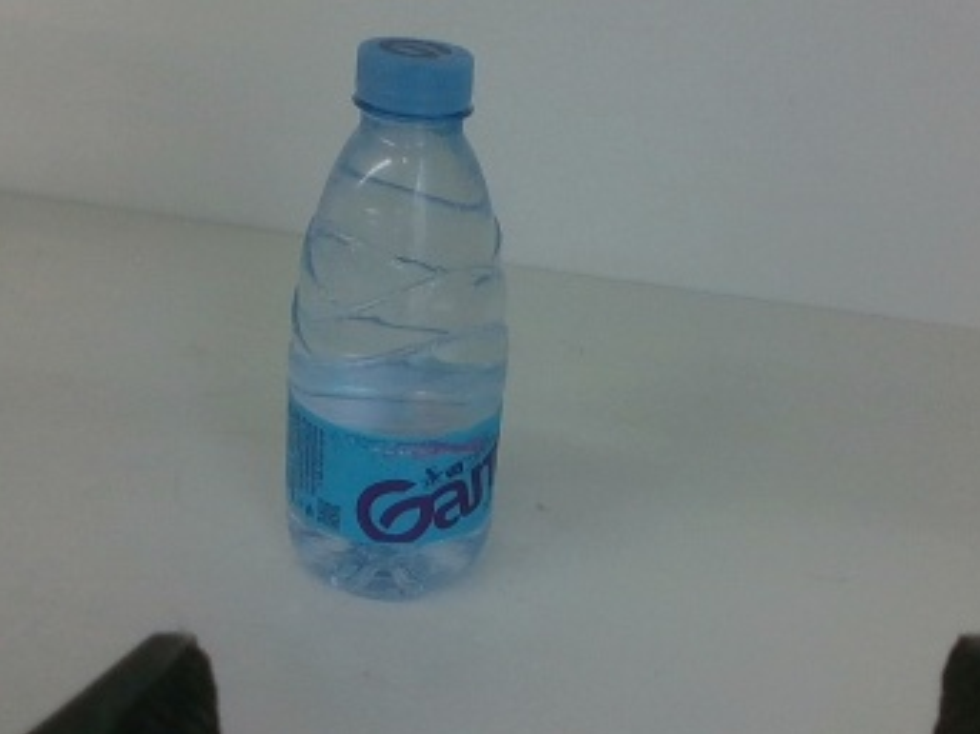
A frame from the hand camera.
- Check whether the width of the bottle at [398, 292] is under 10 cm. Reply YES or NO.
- YES.
